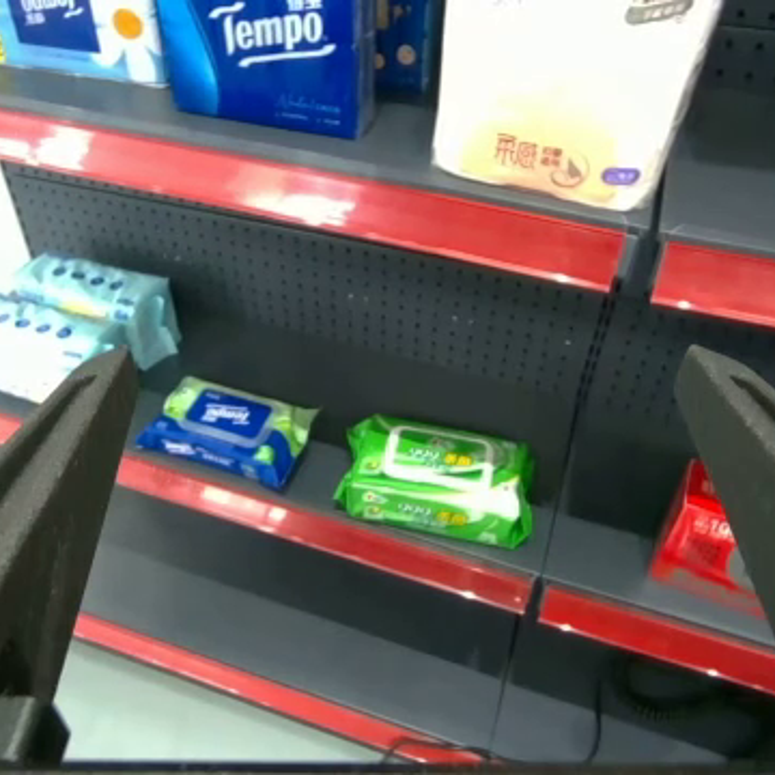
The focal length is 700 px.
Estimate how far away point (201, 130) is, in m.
0.508
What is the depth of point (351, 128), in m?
0.506
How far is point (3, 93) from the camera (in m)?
0.548
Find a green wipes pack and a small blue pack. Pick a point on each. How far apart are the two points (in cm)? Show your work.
Green wipes pack: at (438, 478), depth ≈ 69.4 cm
Small blue pack: at (227, 423), depth ≈ 76.6 cm
Gap across the image ≈ 22.8 cm
Depth gap = 76.6 - 69.4 = 7.2 cm
Distance = √(gap across the image² + depth gap²) = √(22.8² + 7.2²) = 23.9 cm
